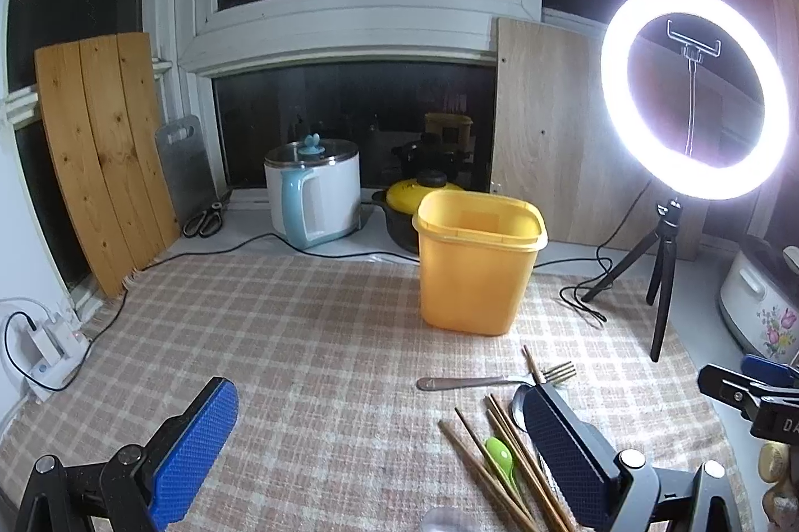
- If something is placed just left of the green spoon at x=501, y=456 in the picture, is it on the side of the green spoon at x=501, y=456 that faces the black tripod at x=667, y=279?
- No.
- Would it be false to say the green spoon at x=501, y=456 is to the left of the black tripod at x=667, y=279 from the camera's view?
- No.
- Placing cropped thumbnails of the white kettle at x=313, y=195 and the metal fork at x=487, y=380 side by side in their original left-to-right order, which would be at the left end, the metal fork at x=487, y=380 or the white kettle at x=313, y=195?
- The white kettle.
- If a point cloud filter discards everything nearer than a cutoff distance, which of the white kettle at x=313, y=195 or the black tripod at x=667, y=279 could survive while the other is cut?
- The white kettle.
